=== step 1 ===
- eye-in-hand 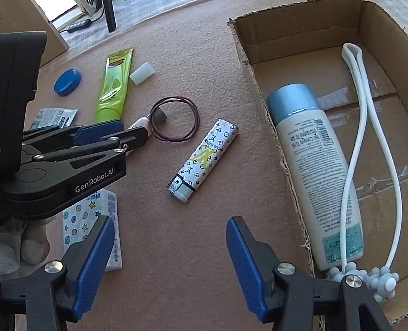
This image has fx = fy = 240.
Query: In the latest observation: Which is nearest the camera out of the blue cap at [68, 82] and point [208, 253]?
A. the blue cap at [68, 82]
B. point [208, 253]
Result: B
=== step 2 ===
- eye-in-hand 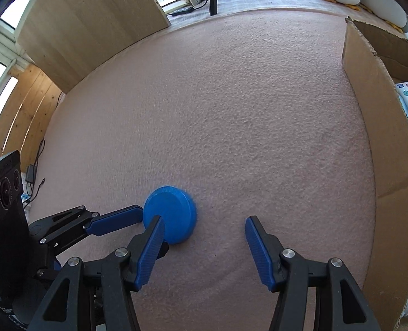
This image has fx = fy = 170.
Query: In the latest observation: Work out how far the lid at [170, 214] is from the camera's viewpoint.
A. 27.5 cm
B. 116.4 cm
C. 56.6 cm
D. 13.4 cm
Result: D
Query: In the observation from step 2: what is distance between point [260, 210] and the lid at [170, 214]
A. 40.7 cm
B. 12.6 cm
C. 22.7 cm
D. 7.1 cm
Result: D
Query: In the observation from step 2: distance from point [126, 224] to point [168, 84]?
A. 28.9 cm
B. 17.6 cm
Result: B
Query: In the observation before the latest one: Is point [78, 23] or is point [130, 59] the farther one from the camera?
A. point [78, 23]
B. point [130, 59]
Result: A
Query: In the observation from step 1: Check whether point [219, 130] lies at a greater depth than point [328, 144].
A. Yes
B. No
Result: A
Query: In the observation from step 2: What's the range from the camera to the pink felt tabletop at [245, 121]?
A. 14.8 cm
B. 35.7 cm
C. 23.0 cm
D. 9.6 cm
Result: A
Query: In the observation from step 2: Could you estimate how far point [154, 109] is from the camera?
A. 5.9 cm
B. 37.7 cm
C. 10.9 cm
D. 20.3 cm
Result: D
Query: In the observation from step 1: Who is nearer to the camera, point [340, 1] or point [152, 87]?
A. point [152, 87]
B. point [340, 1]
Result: B
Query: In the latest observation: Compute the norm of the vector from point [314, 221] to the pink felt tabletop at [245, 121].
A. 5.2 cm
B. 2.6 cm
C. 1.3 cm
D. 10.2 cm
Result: D
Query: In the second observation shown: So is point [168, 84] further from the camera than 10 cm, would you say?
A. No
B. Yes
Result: B
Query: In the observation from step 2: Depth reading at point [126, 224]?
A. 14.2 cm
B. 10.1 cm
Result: A
